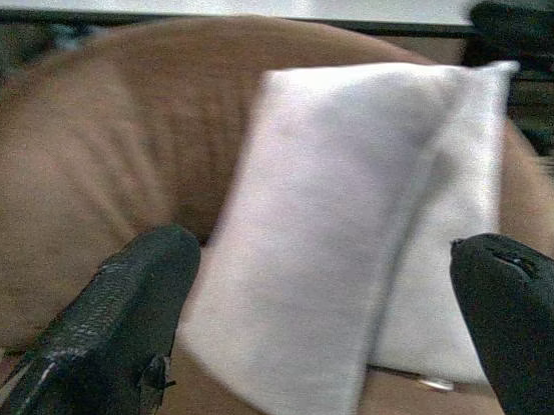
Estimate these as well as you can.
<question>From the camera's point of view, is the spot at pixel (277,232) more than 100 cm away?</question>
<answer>No</answer>
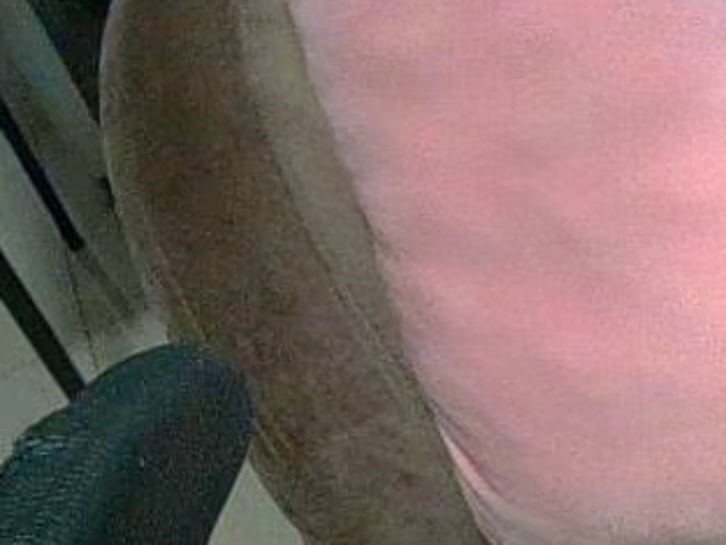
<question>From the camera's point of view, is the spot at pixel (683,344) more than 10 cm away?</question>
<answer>Yes</answer>
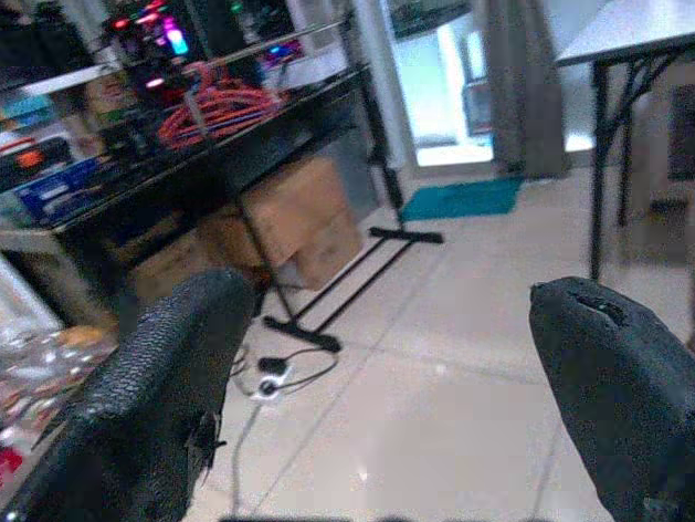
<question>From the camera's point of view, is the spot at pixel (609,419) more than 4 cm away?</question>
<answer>Yes</answer>
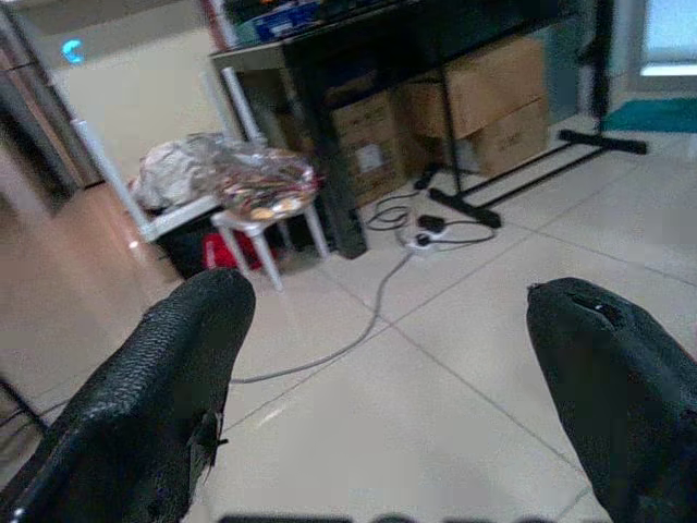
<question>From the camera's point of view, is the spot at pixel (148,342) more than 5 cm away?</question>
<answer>Yes</answer>
